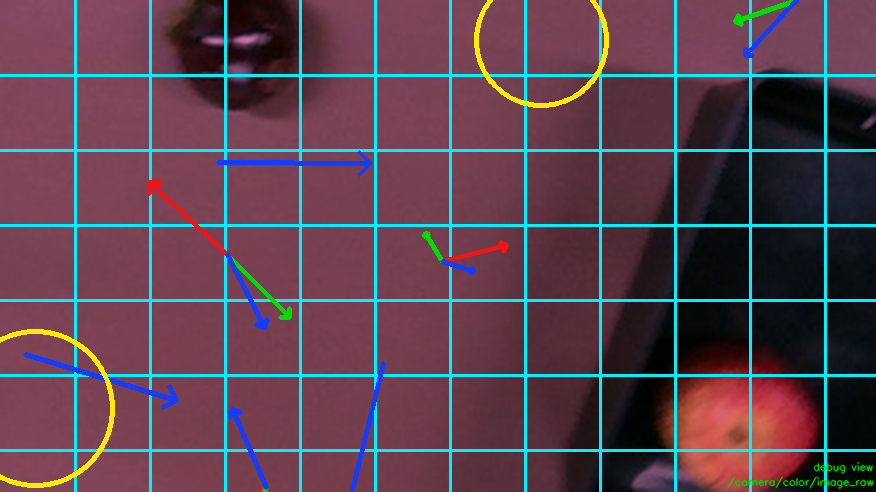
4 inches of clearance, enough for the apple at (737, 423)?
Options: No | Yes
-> Yes
